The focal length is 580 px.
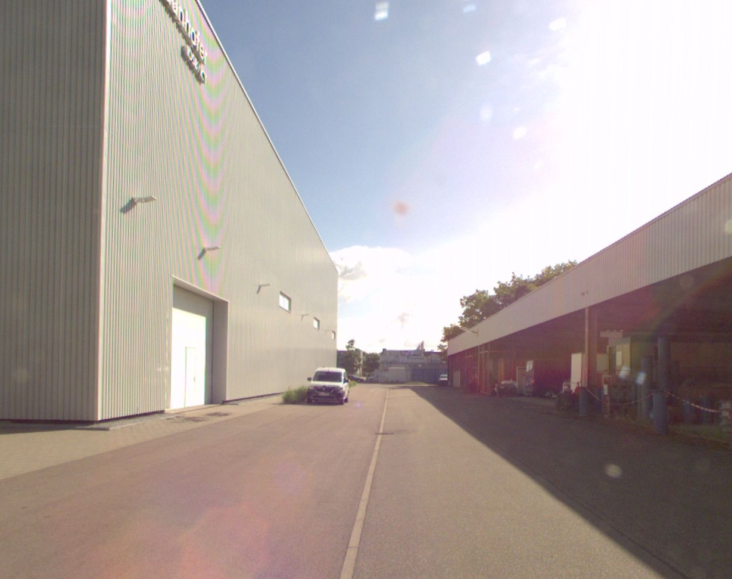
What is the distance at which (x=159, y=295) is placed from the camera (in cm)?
1811

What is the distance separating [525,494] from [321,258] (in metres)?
51.3

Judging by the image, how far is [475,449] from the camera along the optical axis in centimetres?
1123

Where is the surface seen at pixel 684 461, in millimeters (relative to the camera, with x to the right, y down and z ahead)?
(5333, 2830, 9179)

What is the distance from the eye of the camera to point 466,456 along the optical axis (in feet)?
33.6

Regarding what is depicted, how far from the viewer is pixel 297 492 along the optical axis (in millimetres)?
7094

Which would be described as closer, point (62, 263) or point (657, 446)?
point (657, 446)

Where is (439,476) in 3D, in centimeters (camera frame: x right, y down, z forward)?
(109, 273, 822)

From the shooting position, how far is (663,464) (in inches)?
347

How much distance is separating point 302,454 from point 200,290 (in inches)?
514

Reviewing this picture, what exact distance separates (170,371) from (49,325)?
15.9 ft

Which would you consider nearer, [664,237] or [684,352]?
[664,237]

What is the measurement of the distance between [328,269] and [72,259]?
49.8 m

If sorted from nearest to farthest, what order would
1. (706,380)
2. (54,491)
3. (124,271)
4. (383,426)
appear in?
(54,491), (124,271), (383,426), (706,380)

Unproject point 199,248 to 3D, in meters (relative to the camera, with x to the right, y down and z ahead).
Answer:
(-6.07, -1.36, 21.86)

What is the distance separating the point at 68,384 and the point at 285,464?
7.54 metres

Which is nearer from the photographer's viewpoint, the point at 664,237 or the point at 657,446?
the point at 657,446

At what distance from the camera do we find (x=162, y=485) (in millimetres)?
7351

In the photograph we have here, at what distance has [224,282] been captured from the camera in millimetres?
24917

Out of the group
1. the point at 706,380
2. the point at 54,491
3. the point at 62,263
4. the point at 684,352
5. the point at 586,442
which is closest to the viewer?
the point at 54,491

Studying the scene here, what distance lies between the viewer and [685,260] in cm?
1405

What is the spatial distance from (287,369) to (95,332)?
991 inches

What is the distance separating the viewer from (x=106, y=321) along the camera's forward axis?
1473 cm
